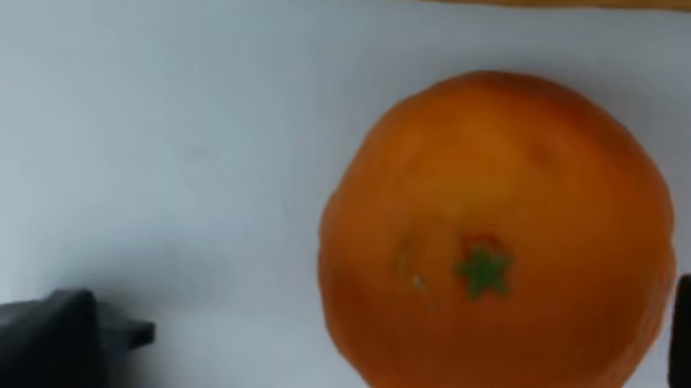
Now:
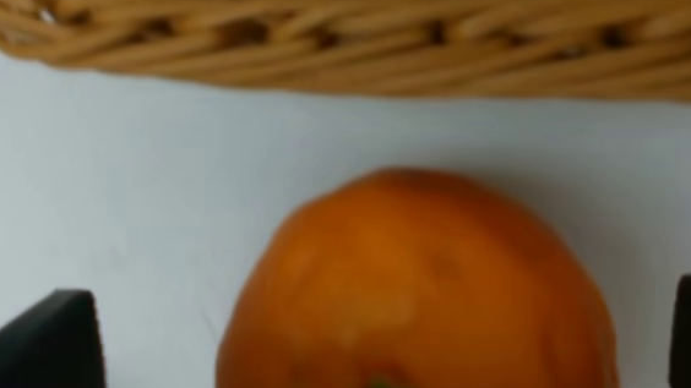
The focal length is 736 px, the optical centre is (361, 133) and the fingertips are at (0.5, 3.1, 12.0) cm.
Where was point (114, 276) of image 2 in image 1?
[199, 170]
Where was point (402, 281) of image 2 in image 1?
[502, 166]
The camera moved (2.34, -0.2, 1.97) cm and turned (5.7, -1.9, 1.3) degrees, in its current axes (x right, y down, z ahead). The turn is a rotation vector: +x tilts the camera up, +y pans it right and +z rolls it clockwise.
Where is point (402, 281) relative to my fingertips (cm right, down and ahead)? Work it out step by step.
Match in image 1: (502, 166)
Lens distortion: small
Without the rotation = (502, 166) rotated by (-5.7, 1.9, -1.3) degrees = (530, 237)
Shift in x = 530 − 402 = 128 px
Pixels from centre = 530 − 361 = 169 px
Depth = (focal length × move right − pixels from centre × move ahead) ÷ shift = (736 × 2.34 − 169 × 1.97) ÷ 128 = (1722.24 − 332.93) ÷ 128 = 1389.31 ÷ 128 = 10.9 cm
Right of the camera = (x − centre x) × depth ÷ focal length = (402 − 361) × 10.9 ÷ 736 = 0.6 cm
Down from the camera = (y − centre y) × depth ÷ focal length = (281 − 133) × 10.9 ÷ 736 = 2.2 cm
Offset = (right, down, depth) − fingertips = (0.6, 2.2, 10.9) − (0.5, 3.1, 12.0) = (0.1, -0.9, -1.1) cm
Would closing now pinch that exact spot? maybe
